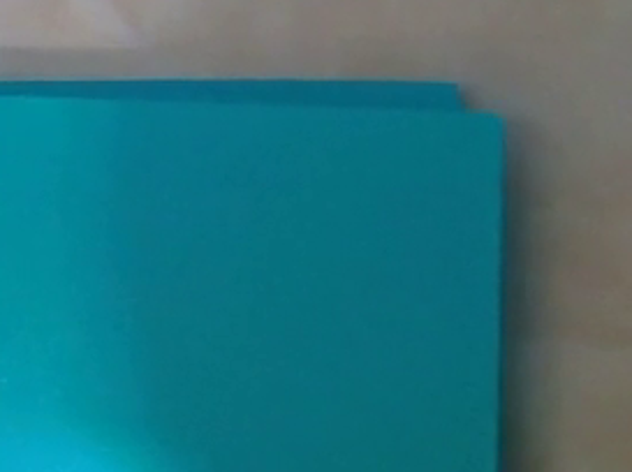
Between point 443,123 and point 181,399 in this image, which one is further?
point 181,399

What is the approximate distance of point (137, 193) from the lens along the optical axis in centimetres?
9.0

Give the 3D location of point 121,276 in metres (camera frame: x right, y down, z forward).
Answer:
(-0.021, 0.004, 0.094)

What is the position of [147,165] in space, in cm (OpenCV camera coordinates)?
(-1.7, -0.7, 8.8)

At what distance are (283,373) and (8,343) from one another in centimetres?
4.2

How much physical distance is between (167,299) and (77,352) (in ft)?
0.057

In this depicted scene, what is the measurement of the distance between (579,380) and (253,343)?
0.098 feet

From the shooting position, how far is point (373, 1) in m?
0.074

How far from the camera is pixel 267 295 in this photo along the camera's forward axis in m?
0.085

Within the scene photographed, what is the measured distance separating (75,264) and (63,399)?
19 millimetres

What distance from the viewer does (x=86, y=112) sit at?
0.296 feet

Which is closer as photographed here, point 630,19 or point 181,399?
point 630,19

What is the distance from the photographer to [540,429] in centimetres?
7.7

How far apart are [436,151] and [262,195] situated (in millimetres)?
17

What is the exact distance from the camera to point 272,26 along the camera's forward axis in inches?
3.17

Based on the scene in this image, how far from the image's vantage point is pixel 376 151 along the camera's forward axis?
7.5 centimetres

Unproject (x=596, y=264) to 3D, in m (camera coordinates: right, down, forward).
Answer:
(0.020, 0.002, 0.070)

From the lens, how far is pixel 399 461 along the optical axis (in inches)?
3.26

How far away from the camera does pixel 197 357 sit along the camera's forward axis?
0.301 ft

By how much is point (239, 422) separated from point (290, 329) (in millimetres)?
13
